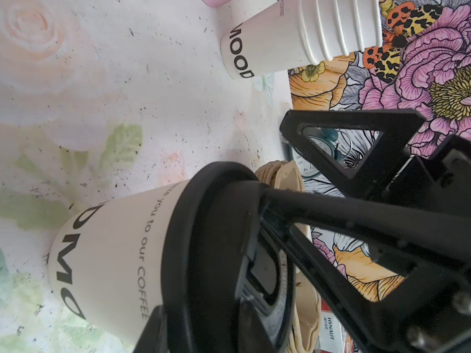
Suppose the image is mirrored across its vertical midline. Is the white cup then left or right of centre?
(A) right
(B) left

(A)

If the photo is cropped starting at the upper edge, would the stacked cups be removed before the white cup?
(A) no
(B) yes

(B)

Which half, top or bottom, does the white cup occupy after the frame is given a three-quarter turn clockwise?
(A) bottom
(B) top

(A)

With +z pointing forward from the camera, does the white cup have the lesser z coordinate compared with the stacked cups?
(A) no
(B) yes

(B)

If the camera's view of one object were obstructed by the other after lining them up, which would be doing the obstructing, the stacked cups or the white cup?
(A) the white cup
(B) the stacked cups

(A)

